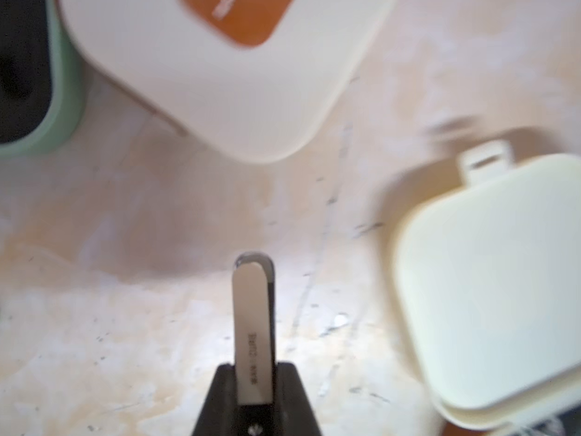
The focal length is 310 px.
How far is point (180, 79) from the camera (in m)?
0.111
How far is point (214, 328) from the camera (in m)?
0.147
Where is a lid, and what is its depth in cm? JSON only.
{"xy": [510, 275], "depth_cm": 15.8}
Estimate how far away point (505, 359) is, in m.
0.160
